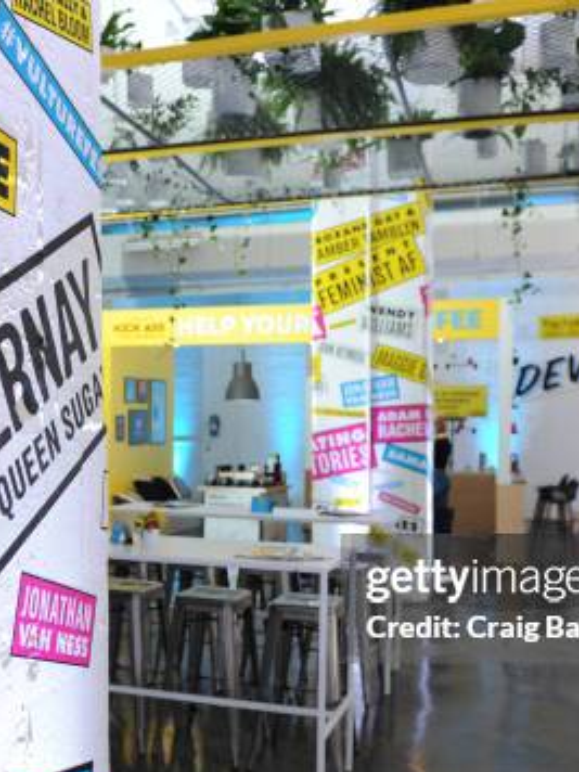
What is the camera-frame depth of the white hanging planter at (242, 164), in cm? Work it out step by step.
Edge pixels: (220, 165), (264, 161)
Physical size across the line of sight ≈ 23.3 cm
Apparent size = sqrt((264 - 220)^2 + (165 - 161)^2) = 44 px
Focal length ≈ 950 px
Distance = focal length * physical size / apparent size = 950 * 23.3 / 44 = 503.1 cm
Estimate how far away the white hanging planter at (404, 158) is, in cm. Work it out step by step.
Edge pixels: (404, 136), (404, 178)
Physical size across the line of sight ≈ 21.8 cm
Apparent size = 178 - 136 = 42 px
Distance = focal length * physical size / apparent size = 950 * 21.8 / 42 = 493.1 cm
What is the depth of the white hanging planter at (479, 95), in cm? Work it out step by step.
Edge pixels: (456, 97), (502, 97)
Physical size across the line of sight ≈ 18.2 cm
Apparent size = 502 - 456 = 46 px
Distance = focal length * physical size / apparent size = 950 * 18.2 / 46 = 375.9 cm
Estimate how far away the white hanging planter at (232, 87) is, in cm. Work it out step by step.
Edge pixels: (230, 58), (230, 116)
Physical size across the line of sight ≈ 23.8 cm
Apparent size = 116 - 58 = 58 px
Distance = focal length * physical size / apparent size = 950 * 23.8 / 58 = 389.8 cm
